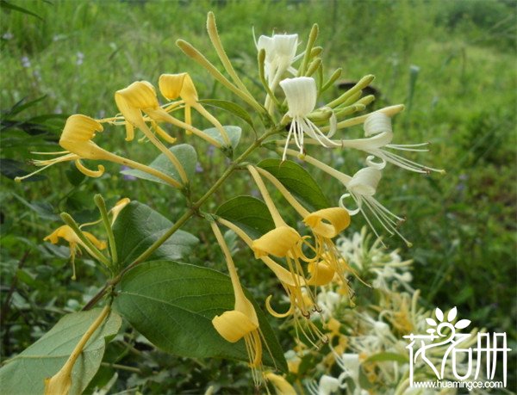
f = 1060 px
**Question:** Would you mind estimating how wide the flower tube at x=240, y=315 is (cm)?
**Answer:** 1.3

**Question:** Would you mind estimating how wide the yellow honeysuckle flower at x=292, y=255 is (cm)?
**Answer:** 1.4

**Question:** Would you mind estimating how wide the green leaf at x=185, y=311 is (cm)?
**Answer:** 2.8

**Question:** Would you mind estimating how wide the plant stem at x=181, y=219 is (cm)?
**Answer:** 0.2

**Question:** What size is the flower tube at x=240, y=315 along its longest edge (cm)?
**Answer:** 4.8

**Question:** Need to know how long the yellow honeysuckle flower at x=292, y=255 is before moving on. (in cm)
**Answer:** 5.7

